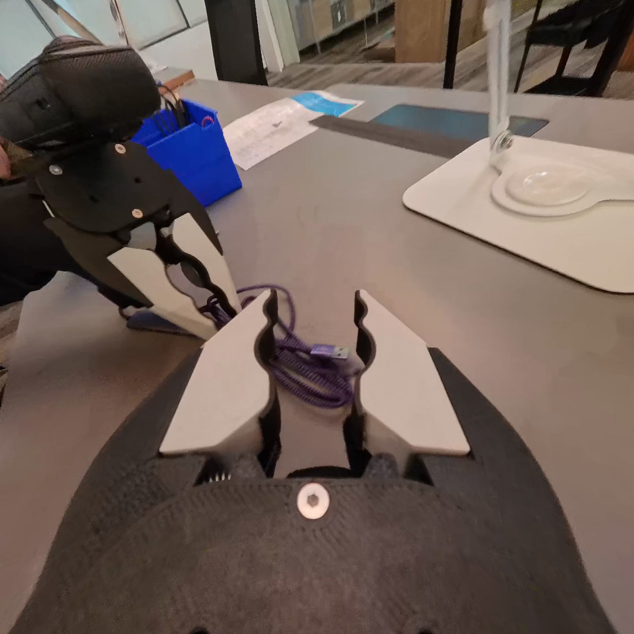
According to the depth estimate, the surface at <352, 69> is 315.0 cm from the camera.
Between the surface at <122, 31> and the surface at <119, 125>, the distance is 237.3 cm.
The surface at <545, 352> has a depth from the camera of 17.5 cm.
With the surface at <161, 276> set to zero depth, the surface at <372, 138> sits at 23.5 cm.
